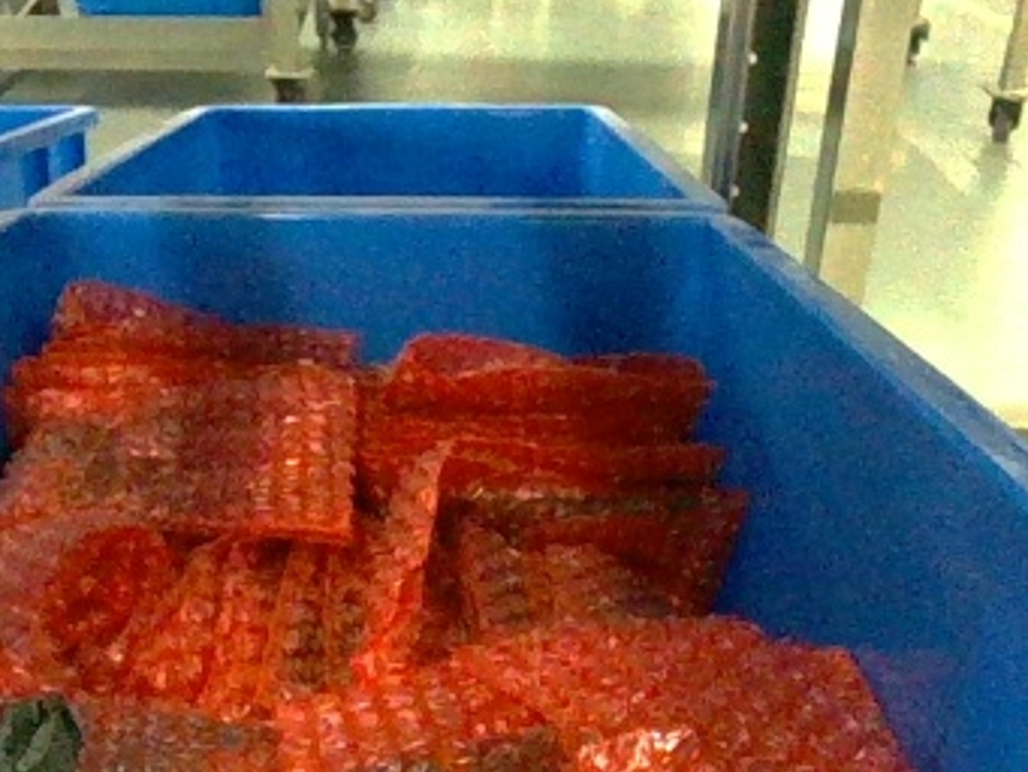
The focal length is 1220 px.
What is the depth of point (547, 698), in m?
0.31
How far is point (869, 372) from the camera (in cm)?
36.1
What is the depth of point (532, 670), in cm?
32.1
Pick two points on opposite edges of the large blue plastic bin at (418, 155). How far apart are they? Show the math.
Real span: about 34.9 cm
Edge pixels: (116, 153), (668, 158)
Apparent span = sqrt((668 - 116)^2 + (158 - 153)^2) = 552 px
